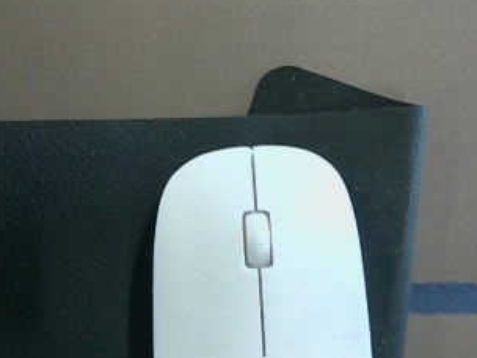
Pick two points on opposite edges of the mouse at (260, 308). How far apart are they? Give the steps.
Actual size ≈ 5.8 cm
Opposite edges: (153, 313), (366, 305)
Apparent size = sqrt((366 - 153)^2 + (313 - 305)^2) = 213 px
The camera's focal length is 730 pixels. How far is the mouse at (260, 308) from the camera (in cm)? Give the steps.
Distance from the camera = focal length * actual size / apparent size = 730 * 5.8 / 213 = 19.9 cm
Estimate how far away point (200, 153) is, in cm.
22.0
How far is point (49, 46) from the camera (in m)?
0.220
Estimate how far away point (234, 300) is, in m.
0.196
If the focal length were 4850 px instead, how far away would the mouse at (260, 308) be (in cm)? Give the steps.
Distance from the camera = focal length * actual size / apparent size = 4850 * 5.8 / 213 = 132.1 cm
